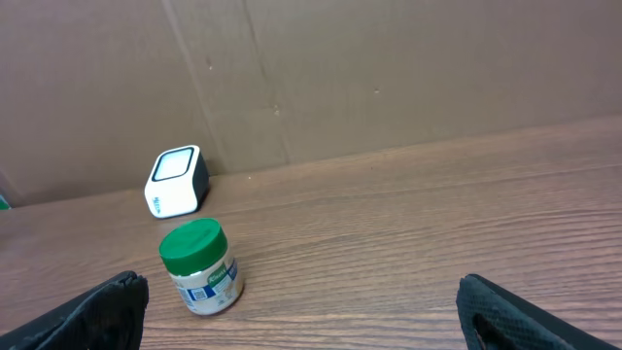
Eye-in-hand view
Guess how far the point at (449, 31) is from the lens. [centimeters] 50.9 cm.
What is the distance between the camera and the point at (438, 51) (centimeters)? 52.4 cm.
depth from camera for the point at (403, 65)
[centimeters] 54.3 cm.
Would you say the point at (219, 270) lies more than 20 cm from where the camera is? Yes.
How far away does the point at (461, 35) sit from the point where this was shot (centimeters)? 50.9 cm.
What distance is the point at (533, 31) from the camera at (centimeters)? 49.3 cm.
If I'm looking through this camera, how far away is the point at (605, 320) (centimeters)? 24.2 cm.
